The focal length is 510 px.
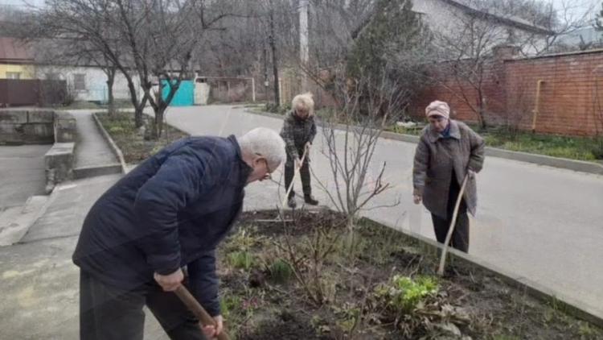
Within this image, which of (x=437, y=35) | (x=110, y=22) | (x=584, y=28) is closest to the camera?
(x=110, y=22)

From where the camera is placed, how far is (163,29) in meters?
12.8

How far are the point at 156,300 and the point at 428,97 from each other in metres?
15.9

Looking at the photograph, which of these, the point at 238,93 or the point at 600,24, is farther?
the point at 238,93

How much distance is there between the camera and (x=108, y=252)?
2.09 meters

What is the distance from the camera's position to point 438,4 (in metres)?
27.8

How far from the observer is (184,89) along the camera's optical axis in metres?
39.0

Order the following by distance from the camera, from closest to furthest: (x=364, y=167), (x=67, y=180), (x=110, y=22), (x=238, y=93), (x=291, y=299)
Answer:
(x=291, y=299) → (x=364, y=167) → (x=67, y=180) → (x=110, y=22) → (x=238, y=93)

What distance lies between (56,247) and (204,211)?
12.5 feet

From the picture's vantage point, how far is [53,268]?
181 inches

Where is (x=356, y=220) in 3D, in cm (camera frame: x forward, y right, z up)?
(489, 53, -48)

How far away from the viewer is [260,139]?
218 cm

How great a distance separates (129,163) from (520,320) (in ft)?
28.8

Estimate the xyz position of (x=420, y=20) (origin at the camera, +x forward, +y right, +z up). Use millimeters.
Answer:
(17641, 4134, 5164)

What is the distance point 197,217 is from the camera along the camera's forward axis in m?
2.20

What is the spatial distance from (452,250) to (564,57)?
31.8 feet

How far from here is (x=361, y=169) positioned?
4.67 meters

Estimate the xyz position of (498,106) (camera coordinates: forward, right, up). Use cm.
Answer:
(1409, 546, 174)

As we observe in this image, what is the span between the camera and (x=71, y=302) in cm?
384

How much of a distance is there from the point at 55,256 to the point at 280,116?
17837 mm

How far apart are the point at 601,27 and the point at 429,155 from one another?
16077mm

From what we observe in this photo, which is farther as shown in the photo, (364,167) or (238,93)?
(238,93)

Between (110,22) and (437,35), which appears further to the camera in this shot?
(437,35)
